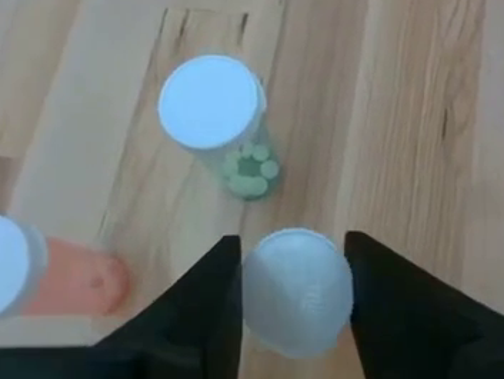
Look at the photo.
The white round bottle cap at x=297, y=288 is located 0.012 m from the end effector's fingertips.
